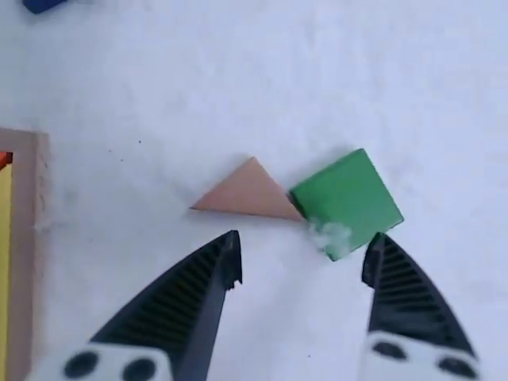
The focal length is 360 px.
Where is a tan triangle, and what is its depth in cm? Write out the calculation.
Pixel: (248, 194)
Endpoints: (247, 214), (253, 157)
Apparent size = sqrt((253 - 247)^2 + (214 - 157)^2) = 57 px
True size ≈ 2.4 cm
Depth = focal length * true size / apparent size = 360 * 2.4 / 57 = 15.2 cm
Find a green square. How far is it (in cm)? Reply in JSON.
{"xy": [345, 202], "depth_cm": 15.2}
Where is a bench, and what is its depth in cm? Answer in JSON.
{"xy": [159, 95], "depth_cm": 15.2}
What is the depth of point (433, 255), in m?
0.163
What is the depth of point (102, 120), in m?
0.152
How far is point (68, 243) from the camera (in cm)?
15.5
